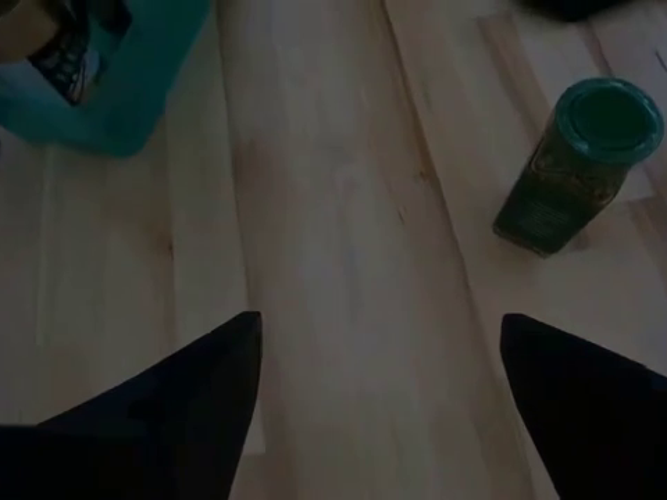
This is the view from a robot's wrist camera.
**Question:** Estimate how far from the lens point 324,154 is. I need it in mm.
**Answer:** 324

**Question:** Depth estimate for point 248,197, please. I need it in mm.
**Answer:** 317

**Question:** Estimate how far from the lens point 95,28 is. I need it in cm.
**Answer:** 31.2

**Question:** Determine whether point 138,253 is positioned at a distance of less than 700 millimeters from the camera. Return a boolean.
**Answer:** True

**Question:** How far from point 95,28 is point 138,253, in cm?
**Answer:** 15.7

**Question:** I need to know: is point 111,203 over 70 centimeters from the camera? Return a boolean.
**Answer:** False

